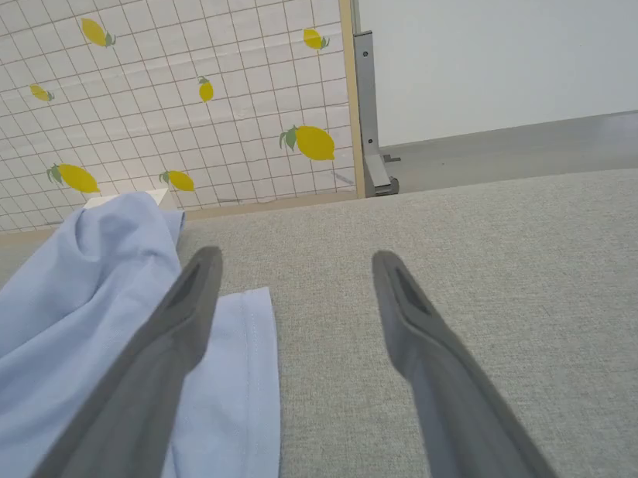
the surface at (286,304) distance from the surface at (567,384): 7 in
the surface at (264,408) camera range: 8 in
the surface at (567,384) vs the surface at (286,304) closest: The surface at (567,384)
depth reading for the surface at (481,215): 13 in
z offset the surface at (170,43) from the surface at (186,289): 24 in
range to the surface at (439,172): 41 in
